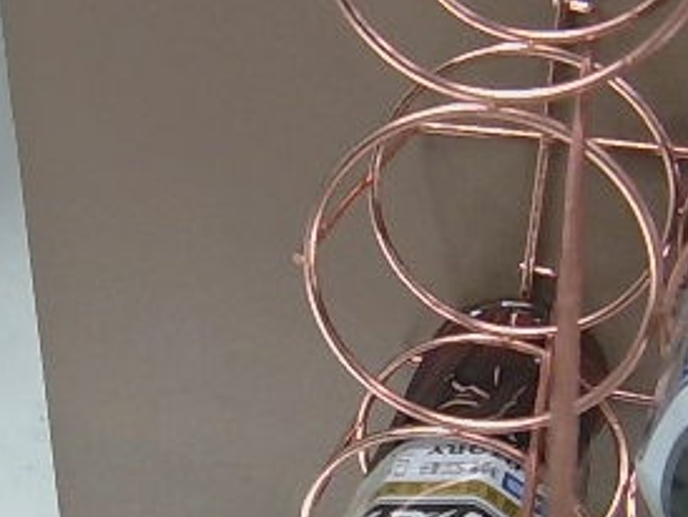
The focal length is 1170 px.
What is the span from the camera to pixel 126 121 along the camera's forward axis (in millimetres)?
431

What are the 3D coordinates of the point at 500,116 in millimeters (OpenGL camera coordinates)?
(48, 43, -376)

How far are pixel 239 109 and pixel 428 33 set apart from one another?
7.2cm

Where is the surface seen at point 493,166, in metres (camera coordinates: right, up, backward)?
(0.049, 0.030, -0.396)

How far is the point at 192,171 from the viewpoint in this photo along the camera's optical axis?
43.0 cm

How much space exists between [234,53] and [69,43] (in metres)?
0.065

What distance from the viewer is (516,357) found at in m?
0.391

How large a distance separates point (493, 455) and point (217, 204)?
145 mm

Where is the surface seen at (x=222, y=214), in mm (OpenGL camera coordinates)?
(-45, 16, -434)

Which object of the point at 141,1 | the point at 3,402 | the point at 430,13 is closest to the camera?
the point at 430,13

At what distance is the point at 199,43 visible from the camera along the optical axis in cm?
41.0

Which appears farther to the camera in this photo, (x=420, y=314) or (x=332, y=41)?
(x=420, y=314)

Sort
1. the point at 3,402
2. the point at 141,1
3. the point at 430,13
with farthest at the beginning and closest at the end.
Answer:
the point at 3,402 → the point at 141,1 → the point at 430,13

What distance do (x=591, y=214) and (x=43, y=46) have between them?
20.3 cm

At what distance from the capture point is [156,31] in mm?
413

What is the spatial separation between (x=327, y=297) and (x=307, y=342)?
21 millimetres

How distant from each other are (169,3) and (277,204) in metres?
0.078

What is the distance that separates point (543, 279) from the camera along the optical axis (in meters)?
0.406

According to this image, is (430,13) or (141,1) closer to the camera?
(430,13)

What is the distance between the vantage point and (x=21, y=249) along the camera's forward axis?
59.9 centimetres

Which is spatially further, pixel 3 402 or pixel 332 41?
pixel 3 402

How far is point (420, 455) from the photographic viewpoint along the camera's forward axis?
1.161 feet

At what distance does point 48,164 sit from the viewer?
0.449 m
